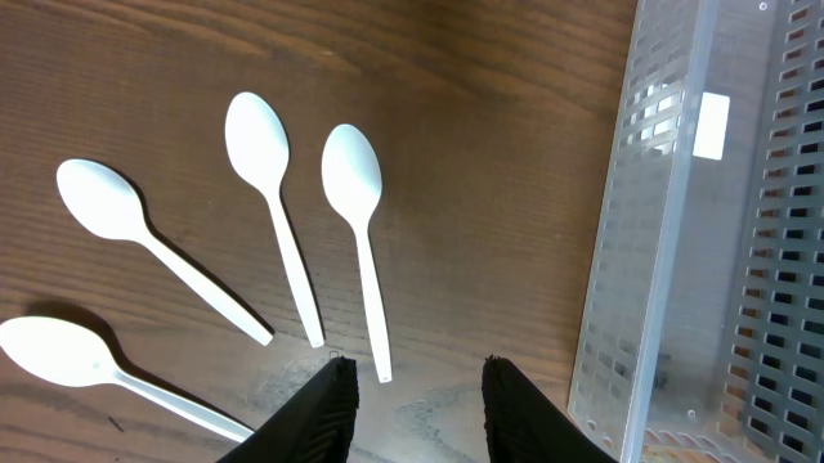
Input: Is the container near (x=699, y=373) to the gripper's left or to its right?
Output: Looks like right.
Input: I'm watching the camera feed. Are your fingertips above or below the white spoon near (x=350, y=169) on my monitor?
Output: In the picture, the fingertips are below the white spoon near (x=350, y=169).
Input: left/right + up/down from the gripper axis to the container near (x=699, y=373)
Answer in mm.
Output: Move the gripper 202 mm right and 147 mm down.
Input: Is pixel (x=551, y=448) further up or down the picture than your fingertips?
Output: In the picture, pixel (x=551, y=448) appears further down.
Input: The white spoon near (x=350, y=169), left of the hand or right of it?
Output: For the white spoon near (x=350, y=169), it's left.
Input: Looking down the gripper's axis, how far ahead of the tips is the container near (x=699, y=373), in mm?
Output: About 150 mm.
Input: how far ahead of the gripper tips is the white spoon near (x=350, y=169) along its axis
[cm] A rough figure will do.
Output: 19 cm or so.
